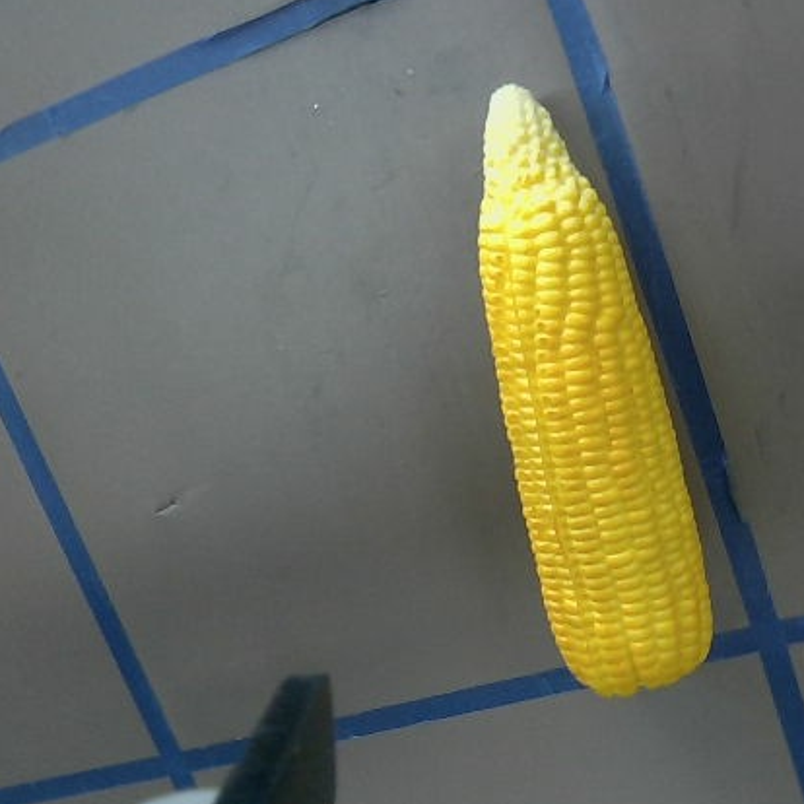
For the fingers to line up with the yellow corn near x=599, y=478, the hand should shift 0.007 meters right.
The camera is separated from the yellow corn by 0.254 meters.
